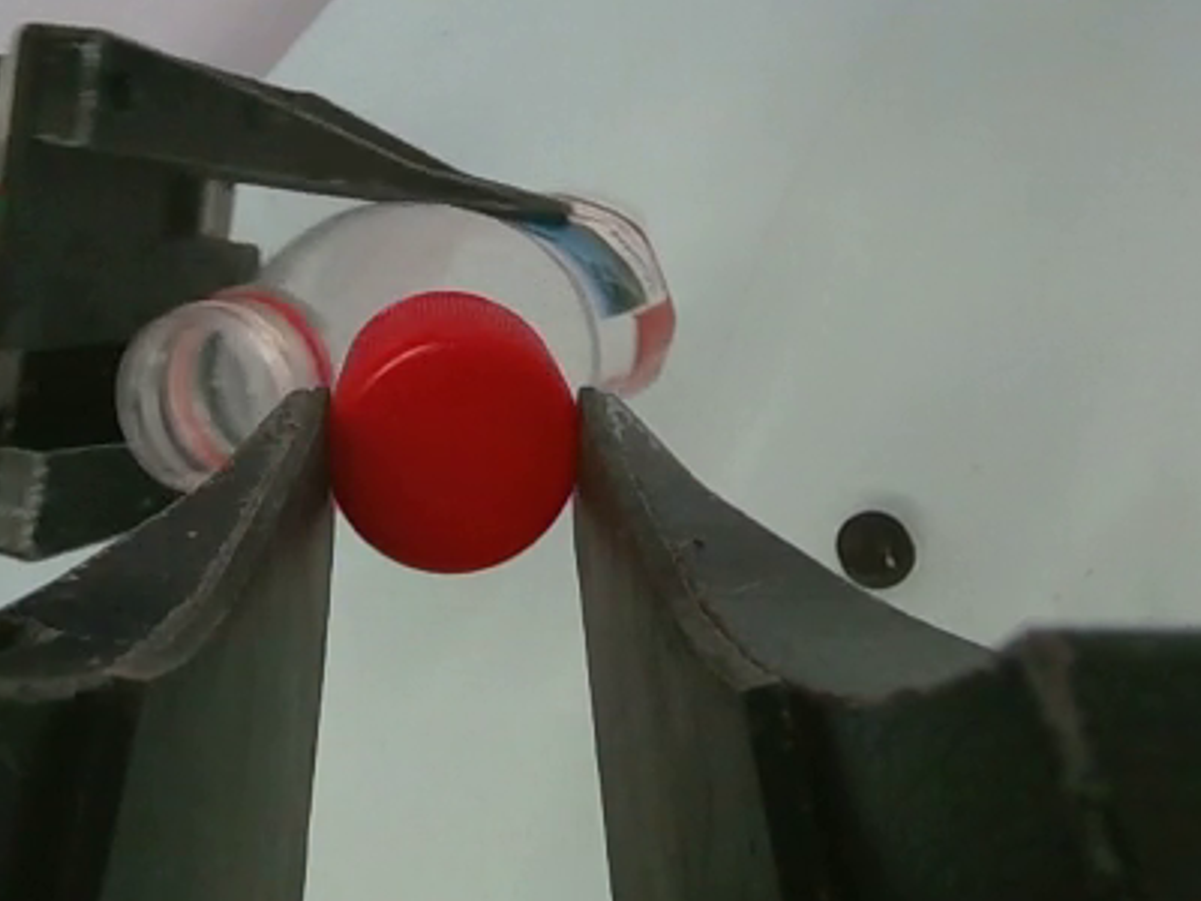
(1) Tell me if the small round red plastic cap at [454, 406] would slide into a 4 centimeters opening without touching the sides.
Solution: yes
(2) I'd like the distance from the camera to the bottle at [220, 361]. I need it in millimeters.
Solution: 192
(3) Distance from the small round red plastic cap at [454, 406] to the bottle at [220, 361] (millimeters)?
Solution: 72
